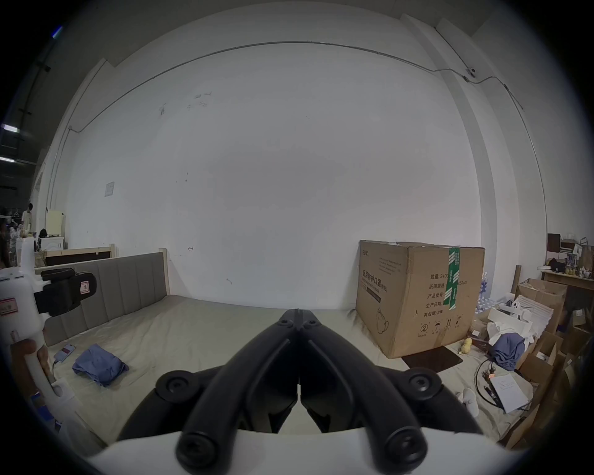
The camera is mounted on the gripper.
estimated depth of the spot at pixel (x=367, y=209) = 46.0 inches
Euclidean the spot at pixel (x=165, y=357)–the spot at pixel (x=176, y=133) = 67.2 inches
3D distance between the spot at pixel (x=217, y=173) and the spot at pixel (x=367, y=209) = 44.4 inches
